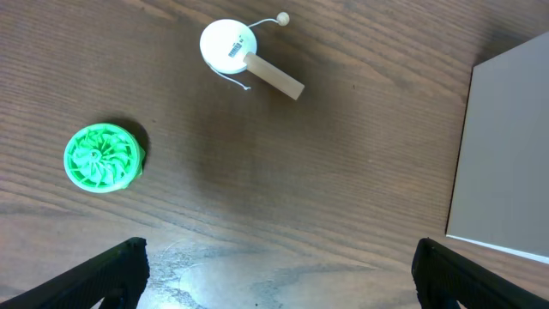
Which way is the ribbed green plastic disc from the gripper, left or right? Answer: Left
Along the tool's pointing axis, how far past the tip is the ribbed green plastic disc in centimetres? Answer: 11.5 centimeters
